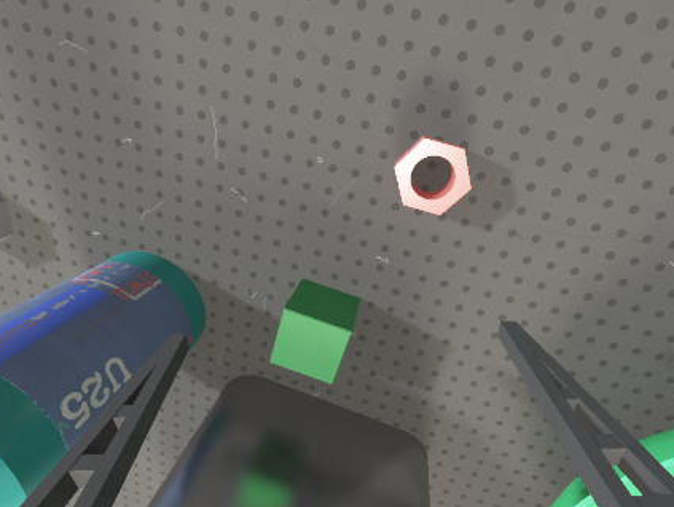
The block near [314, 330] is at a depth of 15.3 cm.
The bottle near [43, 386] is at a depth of 11.6 cm.
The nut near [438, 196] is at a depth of 14.2 cm.
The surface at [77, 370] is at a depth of 12.6 cm.
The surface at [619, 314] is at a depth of 15.8 cm.
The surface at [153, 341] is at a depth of 15.8 cm.
